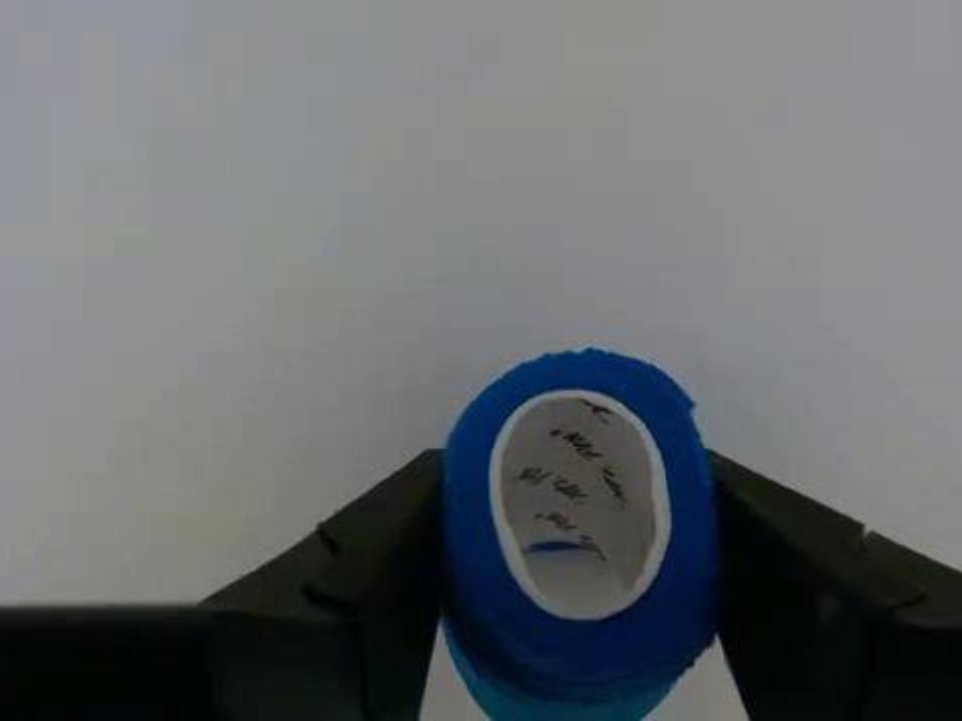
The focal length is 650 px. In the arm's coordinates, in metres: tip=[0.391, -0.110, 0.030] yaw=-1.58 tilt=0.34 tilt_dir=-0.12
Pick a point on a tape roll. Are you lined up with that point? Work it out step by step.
Tape roll: at (578, 525)
Going straight down, the gripper lands at: (564, 474)
Offset right in the picture ≈ 0.004 m
Offset up in the picture ≈ -0.011 m
Picture right, in the arm's axes = (cos(yaw), sin(yaw)) = (cos(-1.58), sin(-1.58)) = (-0.009, -1.000)
Picture up, in the arm's axes = (-sin(yaw), cos(yaw)) = (1.000, -0.009)
Move = offset right · picture right + offset up · picture up = 0.004 · (-0.009, -1.000) + (-0.011) · (1.000, -0.009) = (-0.011, -0.004) m
New position = tip + move = (0.391, -0.110) + (-0.011, -0.004) = (0.380, -0.114) m
Length of the move = √((-0.011)² + (-0.004)²) = 0.012 m
Lined up (within 0.02 m)? 0.012 < 0.02, so yes
